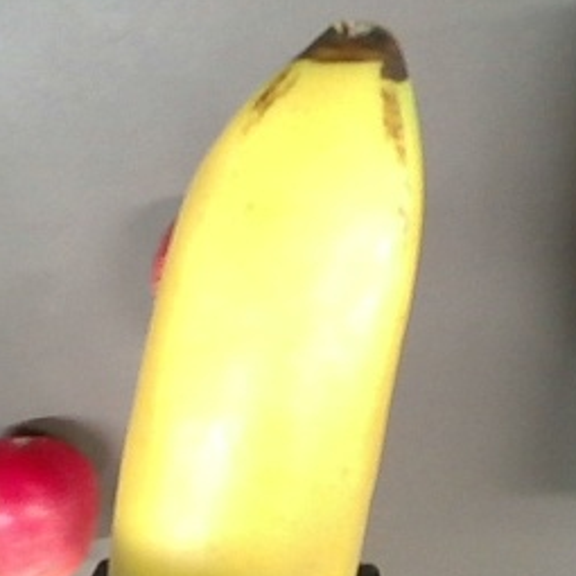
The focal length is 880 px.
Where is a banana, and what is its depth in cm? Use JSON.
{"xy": [285, 297], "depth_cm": 10.9}
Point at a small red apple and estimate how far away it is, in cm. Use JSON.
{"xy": [19, 502], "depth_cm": 41.5}
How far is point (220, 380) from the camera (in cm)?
11.1
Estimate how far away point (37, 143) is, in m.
0.416
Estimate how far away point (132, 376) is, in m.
0.456
